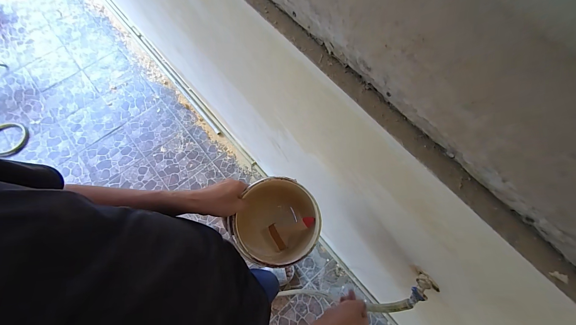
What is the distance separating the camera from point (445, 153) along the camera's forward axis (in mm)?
354

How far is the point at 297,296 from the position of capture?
4.286 feet

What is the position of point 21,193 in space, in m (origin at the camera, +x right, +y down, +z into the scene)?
(-0.236, 0.028, 0.224)

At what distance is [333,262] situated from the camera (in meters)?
1.368

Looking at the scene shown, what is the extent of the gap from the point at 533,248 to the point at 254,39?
55.0 centimetres

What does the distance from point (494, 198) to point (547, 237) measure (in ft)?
0.224

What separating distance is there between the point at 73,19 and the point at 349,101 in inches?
101.31

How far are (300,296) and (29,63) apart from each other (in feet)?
8.021

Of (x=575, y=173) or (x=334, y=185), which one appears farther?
(x=334, y=185)

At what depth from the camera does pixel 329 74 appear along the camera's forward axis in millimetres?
397

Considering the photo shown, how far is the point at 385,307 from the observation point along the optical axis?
0.630m

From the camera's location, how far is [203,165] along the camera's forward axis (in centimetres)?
156.2

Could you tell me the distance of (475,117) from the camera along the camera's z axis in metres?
0.280

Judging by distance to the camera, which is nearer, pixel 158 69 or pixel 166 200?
pixel 166 200

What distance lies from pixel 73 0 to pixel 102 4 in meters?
0.275

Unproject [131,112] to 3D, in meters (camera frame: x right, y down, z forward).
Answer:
(-1.050, -0.332, 1.689)

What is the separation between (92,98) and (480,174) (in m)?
2.149

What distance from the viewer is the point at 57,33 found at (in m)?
1.935

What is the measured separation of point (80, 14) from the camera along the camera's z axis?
1.978 m

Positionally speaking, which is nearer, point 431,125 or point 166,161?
point 431,125

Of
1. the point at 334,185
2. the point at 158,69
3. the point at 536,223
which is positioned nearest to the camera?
the point at 536,223

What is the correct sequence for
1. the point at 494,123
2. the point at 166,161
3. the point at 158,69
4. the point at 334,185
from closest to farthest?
the point at 494,123, the point at 334,185, the point at 166,161, the point at 158,69

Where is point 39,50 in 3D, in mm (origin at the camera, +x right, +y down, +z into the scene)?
(-1820, -818, 1846)
